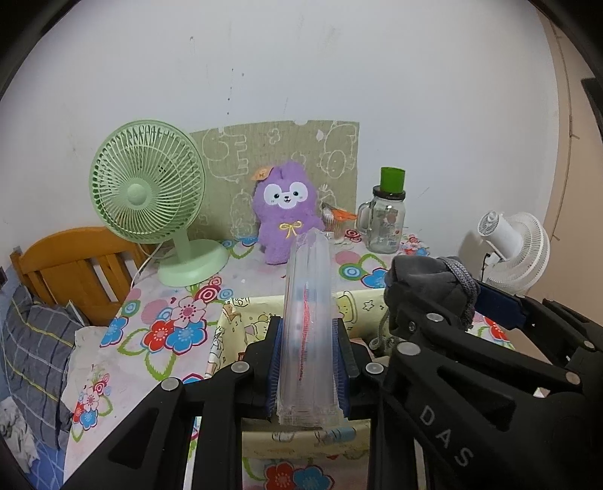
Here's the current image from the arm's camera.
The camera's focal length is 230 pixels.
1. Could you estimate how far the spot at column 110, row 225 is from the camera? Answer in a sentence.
From where the picture was taken, the spot at column 110, row 225 is about 29.9 cm away.
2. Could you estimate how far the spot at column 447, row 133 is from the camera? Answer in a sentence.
From where the picture was taken, the spot at column 447, row 133 is about 48.8 cm away.
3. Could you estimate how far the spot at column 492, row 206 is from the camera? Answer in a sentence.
From where the picture was taken, the spot at column 492, row 206 is about 63.4 cm away.
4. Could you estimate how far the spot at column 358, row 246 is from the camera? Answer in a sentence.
From where the picture was taken, the spot at column 358, row 246 is about 52.9 cm away.
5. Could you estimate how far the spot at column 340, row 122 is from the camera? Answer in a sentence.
From where the picture was taken, the spot at column 340, row 122 is about 46.4 cm away.
